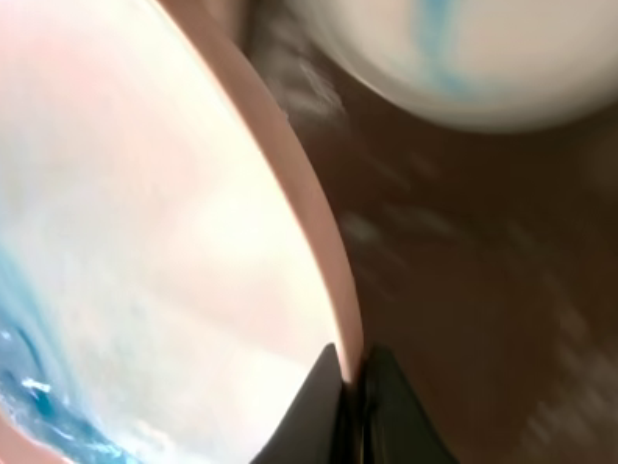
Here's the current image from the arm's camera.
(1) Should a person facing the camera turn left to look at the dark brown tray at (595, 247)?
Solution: yes
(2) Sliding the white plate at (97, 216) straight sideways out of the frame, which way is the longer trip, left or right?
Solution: right
